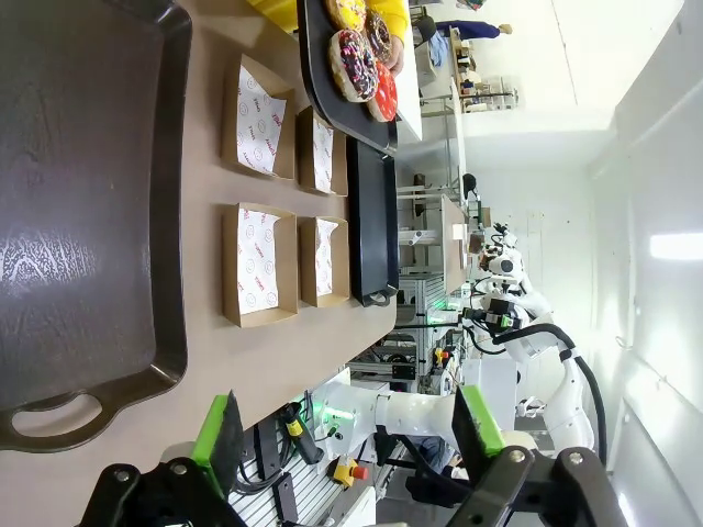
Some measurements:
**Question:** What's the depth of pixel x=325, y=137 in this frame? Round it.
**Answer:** I'd say 70 cm.

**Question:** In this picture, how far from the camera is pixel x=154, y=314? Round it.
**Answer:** Somewhere near 35 cm.

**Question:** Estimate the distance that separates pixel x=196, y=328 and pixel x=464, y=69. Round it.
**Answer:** Close to 466 cm.

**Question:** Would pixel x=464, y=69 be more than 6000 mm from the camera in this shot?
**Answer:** no

